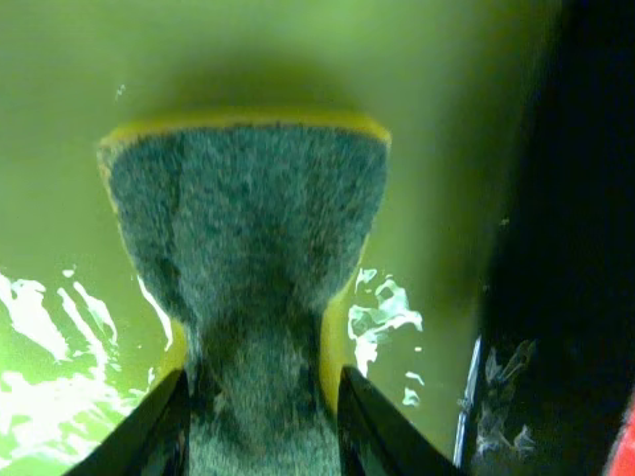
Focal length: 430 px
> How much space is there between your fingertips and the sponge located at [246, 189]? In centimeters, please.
4.5
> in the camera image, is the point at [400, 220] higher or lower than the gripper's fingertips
higher
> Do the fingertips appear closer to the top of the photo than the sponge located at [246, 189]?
no
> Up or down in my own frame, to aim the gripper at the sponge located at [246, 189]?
up
